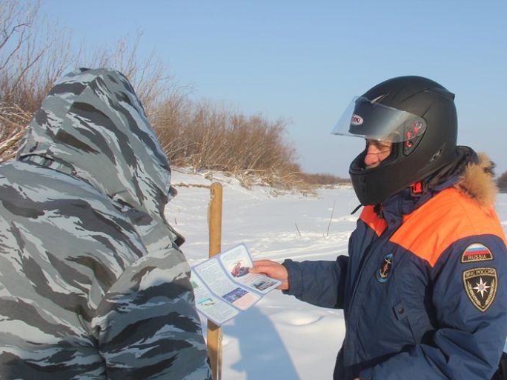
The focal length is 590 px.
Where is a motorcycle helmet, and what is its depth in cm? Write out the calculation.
Pixel: (406, 133)
Edge pixels: (359, 198), (434, 81)
Apparent size = √((434 - 359)² + (198 - 81)²) = 139 px
Actual size ≈ 36.8 cm
Depth = focal length × actual size / apparent size = 590 × 36.8 / 139 = 156.2 cm
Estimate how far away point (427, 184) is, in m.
1.509
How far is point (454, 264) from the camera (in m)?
1.351
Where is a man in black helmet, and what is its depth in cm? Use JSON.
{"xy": [407, 301], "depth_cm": 141.4}
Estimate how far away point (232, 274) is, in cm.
171.0
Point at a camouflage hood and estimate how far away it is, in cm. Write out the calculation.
Pixel: (101, 141)
Edge pixels: (50, 91), (181, 238)
Apparent size = √((181 - 50)² + (238 - 91)²) = 197 px
Actual size ≈ 33.7 cm
Depth = focal length × actual size / apparent size = 590 × 33.7 / 197 = 100.9 cm
